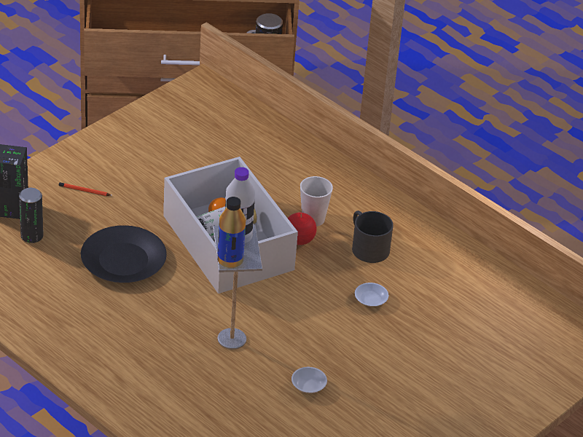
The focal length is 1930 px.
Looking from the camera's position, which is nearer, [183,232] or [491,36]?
[183,232]

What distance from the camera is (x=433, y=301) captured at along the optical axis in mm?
4478

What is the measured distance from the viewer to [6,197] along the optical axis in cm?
456.3

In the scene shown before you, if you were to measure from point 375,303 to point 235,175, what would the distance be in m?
0.576

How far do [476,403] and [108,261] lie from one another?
92.7 cm

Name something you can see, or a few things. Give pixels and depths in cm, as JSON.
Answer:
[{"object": "plate", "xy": [123, 253], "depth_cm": 452.9}, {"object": "pencil", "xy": [84, 189], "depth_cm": 469.2}]

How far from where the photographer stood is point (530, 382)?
14.099 feet

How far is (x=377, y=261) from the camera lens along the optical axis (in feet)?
14.979

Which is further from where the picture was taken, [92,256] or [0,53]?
[0,53]

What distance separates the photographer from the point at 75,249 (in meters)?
4.536

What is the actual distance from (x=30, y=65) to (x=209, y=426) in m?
2.580

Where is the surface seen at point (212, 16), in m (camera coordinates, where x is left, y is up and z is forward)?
(0.223, 0.570, 5.433)

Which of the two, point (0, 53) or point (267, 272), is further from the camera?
point (0, 53)

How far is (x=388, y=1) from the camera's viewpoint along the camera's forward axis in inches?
217.96

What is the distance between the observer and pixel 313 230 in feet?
14.973

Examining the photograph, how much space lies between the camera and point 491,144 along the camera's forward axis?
6259 mm

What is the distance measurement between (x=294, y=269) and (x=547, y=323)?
603 millimetres

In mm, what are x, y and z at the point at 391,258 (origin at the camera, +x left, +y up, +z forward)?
(-238, -96, 4580)
